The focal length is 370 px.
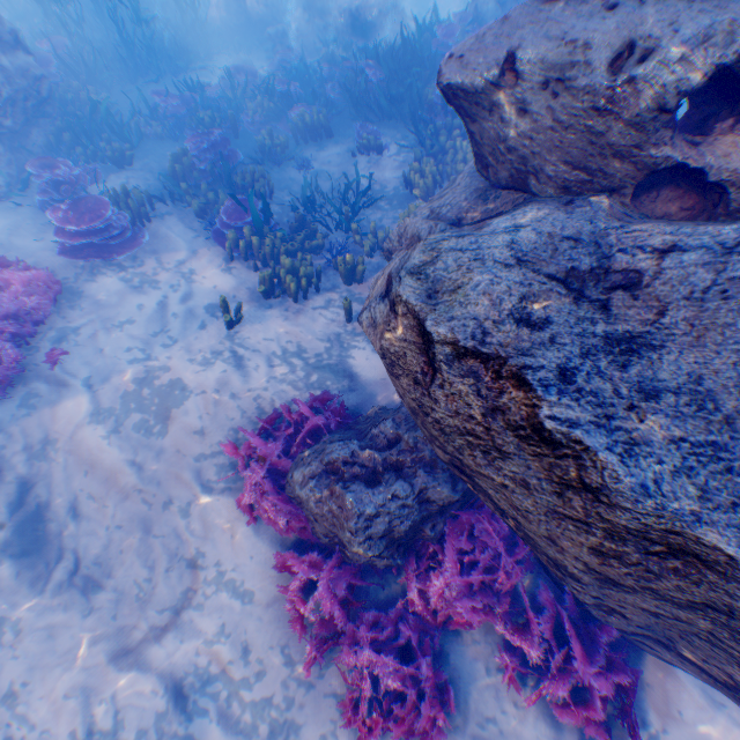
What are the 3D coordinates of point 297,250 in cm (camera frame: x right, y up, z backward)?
(-157, 261, -805)

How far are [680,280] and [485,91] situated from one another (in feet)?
8.67

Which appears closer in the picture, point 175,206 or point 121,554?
point 121,554

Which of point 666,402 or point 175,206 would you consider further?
point 175,206

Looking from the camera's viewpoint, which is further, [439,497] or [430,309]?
[439,497]

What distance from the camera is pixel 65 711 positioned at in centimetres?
429

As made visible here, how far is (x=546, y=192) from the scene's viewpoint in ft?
12.6

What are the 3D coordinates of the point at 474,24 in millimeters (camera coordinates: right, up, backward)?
(3595, 11857, -12711)

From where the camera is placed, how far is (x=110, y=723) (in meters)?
4.24

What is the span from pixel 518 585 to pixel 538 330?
10.2ft

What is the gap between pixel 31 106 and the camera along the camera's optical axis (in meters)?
8.71

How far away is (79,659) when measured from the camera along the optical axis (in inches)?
179

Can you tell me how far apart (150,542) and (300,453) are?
2.46 meters

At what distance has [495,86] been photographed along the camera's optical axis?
372 centimetres

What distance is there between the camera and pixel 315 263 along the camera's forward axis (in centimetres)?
830

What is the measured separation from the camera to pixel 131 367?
632 centimetres

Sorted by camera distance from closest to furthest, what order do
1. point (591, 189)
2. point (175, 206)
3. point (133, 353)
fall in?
point (591, 189) → point (133, 353) → point (175, 206)

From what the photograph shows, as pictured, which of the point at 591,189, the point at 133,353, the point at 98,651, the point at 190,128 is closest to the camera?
the point at 591,189

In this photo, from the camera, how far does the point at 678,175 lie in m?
3.44

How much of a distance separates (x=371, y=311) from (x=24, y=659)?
598 centimetres

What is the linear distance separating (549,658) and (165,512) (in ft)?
16.9

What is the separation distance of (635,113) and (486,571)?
15.9 feet

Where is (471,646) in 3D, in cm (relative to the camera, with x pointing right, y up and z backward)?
(121, -332, -443)
